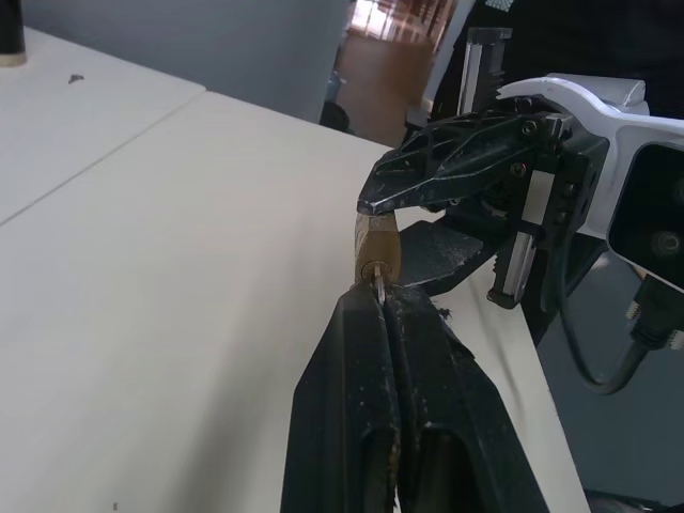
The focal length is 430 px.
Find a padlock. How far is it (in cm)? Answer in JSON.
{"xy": [377, 243], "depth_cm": 10.5}
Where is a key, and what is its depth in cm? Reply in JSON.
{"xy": [375, 274], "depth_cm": 10.0}
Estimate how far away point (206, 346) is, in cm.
23.5
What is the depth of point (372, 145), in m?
0.551
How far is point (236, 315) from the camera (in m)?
0.260
